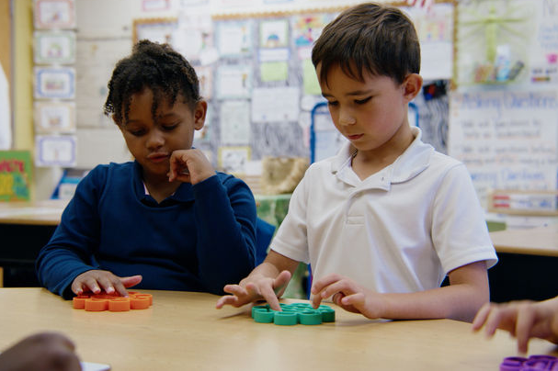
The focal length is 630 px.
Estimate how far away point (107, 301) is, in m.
1.03
